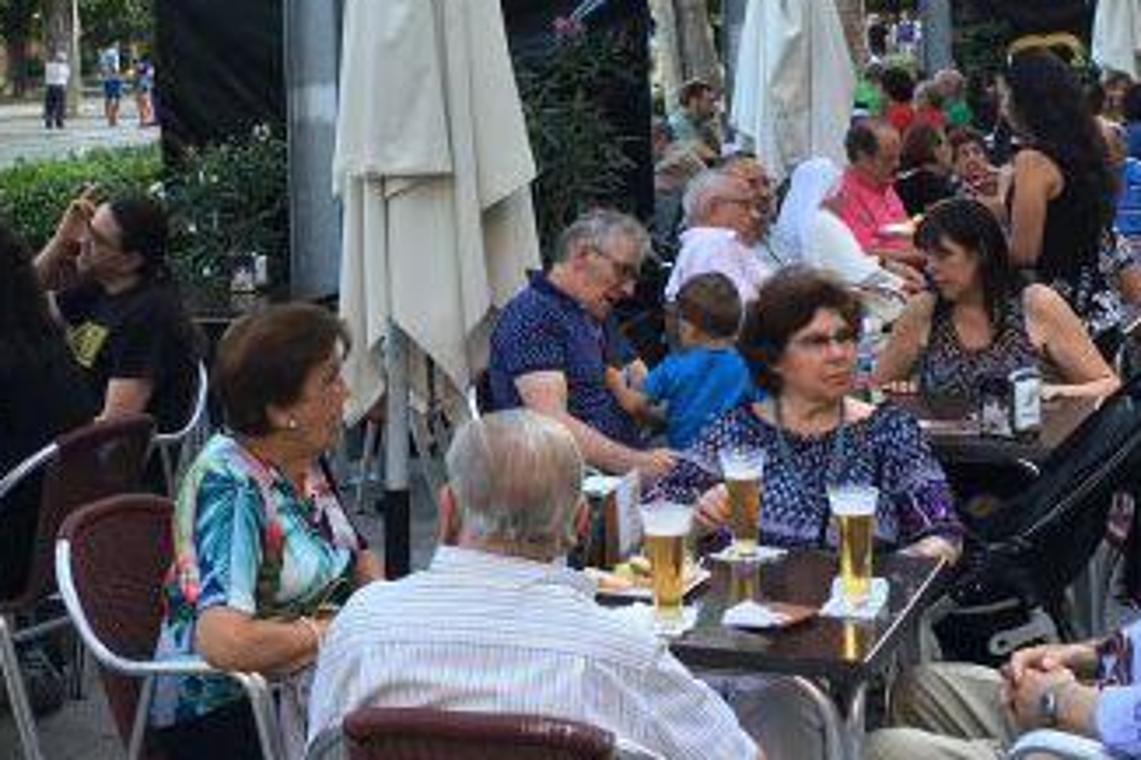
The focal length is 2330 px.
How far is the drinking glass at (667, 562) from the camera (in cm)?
383.0
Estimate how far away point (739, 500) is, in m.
4.281
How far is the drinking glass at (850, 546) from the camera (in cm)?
395.5
